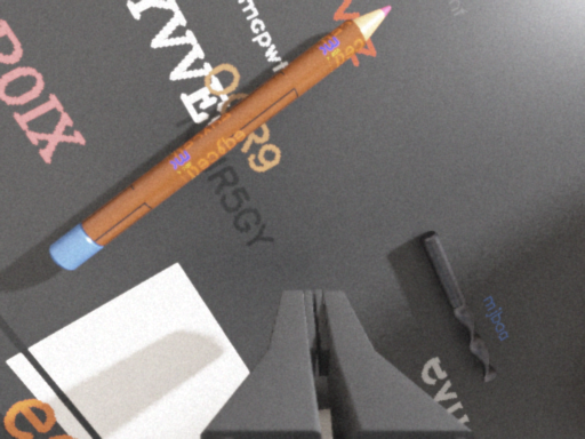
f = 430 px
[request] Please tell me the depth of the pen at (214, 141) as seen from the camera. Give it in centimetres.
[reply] Depth: 11.8 cm.
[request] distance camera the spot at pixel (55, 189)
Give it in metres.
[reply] It's about 0.121 m away.
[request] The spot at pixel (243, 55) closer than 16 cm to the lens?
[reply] yes
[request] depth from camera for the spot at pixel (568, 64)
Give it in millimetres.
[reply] The camera is 145 mm from the spot at pixel (568, 64).
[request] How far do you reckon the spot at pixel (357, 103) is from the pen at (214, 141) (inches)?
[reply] It comes to 1.8 in.
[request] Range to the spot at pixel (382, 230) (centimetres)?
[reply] That's 14.3 cm.
